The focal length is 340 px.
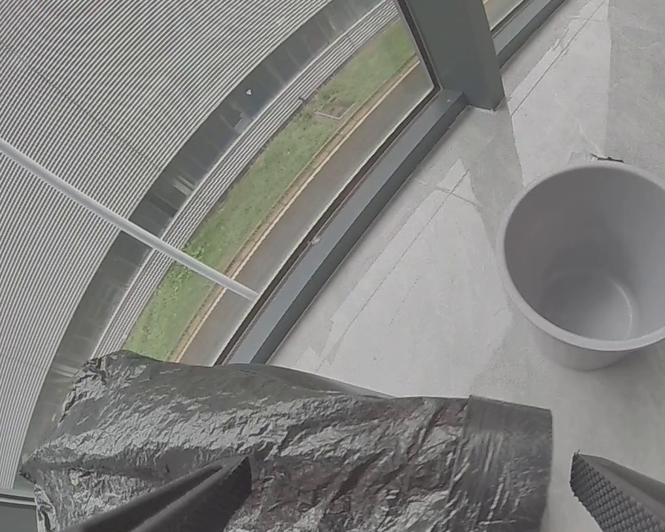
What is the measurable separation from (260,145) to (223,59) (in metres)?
0.164

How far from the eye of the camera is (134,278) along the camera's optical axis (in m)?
0.578

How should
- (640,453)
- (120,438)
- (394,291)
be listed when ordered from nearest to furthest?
1. (120,438)
2. (640,453)
3. (394,291)

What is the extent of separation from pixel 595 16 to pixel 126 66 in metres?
1.166

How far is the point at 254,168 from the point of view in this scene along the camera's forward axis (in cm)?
63.5

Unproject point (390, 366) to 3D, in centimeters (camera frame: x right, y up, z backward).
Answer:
(9.6, -17.5, -56.7)

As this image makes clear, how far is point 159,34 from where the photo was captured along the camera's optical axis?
445 mm

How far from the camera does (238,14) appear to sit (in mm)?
493

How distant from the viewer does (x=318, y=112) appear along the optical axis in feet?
2.149

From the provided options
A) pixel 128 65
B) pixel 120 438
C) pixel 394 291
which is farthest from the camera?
pixel 394 291

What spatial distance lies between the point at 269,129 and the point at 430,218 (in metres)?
0.353

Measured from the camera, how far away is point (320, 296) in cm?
71.7

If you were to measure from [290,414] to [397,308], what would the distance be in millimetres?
527

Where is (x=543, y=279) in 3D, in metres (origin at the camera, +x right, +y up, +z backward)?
(0.305, -0.016, -0.432)

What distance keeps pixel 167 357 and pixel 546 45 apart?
1.203 m

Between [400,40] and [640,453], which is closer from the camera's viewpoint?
[640,453]

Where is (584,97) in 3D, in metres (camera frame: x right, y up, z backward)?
(0.545, 0.400, -0.590)

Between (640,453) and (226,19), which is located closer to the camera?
(640,453)

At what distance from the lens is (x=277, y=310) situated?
70.7 cm

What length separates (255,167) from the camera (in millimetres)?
636

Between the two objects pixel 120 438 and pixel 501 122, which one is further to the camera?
pixel 501 122

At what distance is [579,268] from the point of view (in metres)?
0.422

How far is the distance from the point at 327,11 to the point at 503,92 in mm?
436
